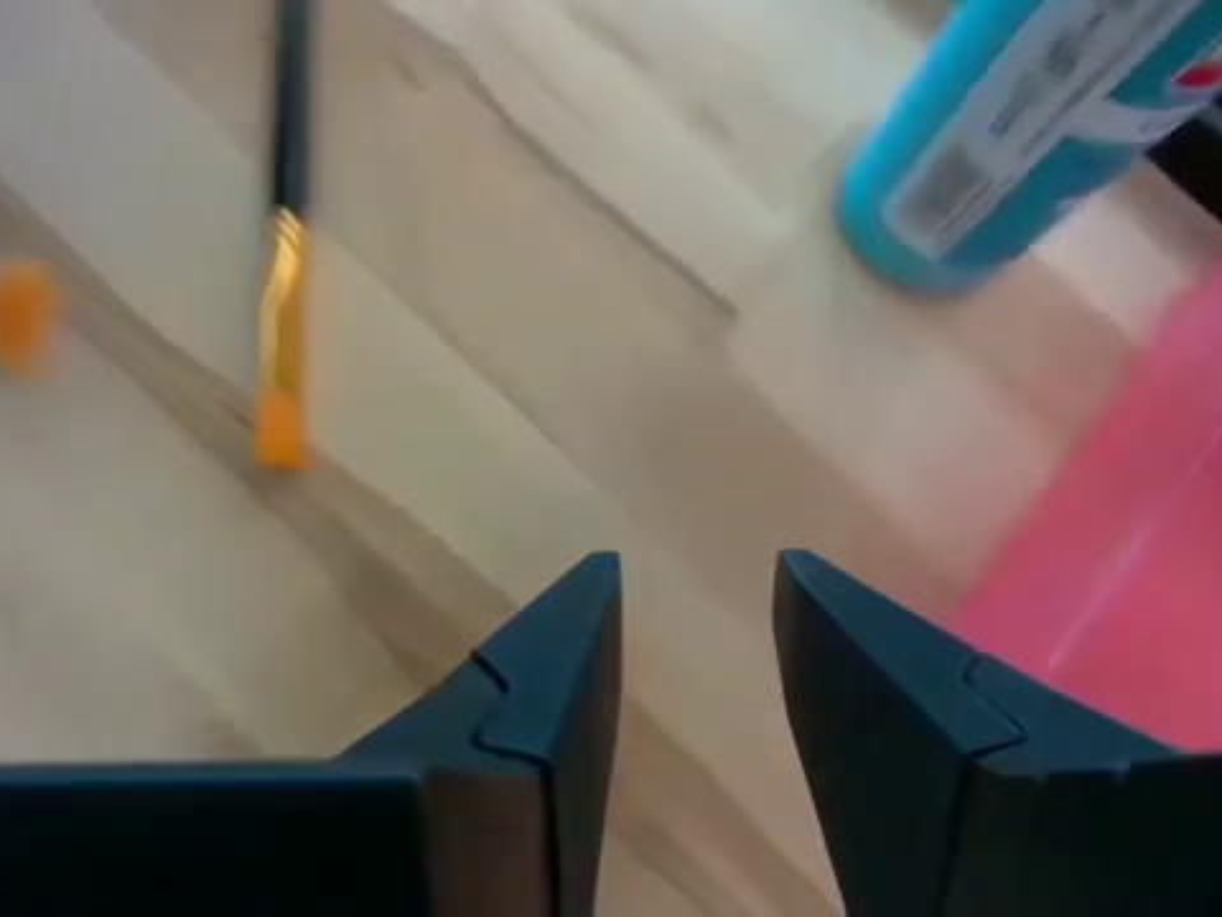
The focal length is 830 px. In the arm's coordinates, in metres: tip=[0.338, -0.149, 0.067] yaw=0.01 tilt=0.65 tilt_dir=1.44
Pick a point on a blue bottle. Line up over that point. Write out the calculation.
Blue bottle: pixel (1062, 80)
Spot straight below the gripper: (647, 630)
Error right in the image ≈ 0.064 m
Error up in the image ≈ 0.088 m
Image right, in the arm's axes = (cos(yaw), sin(yaw)) = (cos(0.01), sin(0.01)) = (1.000, 0.010)
Image up, in the arm's axes = (-sin(yaw), cos(yaw)) = (-0.010, 1.000)
Move = error right × image right + error up × image up = 0.064 × (1.000, 0.010) + 0.088 × (-0.010, 1.000) = (0.063, 0.089) m
Goal = tip + move = (0.338, -0.149) + (0.063, 0.089) = (0.401, -0.060) m
Distance to move = √(0.063² + 0.089²) = 0.109 m
Lined up before the move (within 0.02 m)? 0.109 ≥ 0.02, so no
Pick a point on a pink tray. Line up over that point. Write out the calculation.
Pink tray: pixel (1215, 589)
Spot straight below the gripper: (647, 630)
Error right in the image ≈ 0.145 m
Error up in the image ≈ 0.011 m
Image right, in the arm's axes = (cos(yaw), sin(yaw)) = (cos(0.01), sin(0.01)) = (1.000, 0.010)
Image up, in the arm's axes = (-sin(yaw), cos(yaw)) = (-0.010, 1.000)
Move = error right × image right + error up × image up = 0.145 × (1.000, 0.010) + 0.011 × (-0.010, 1.000) = (0.145, 0.012) m
Goal = tip + move = (0.338, -0.149) + (0.145, 0.012) = (0.483, -0.137) m
Distance to move = √(0.145² + 0.012²) = 0.145 m
Lined up before the move (within 0.02 m)? 0.145 ≥ 0.02, so no
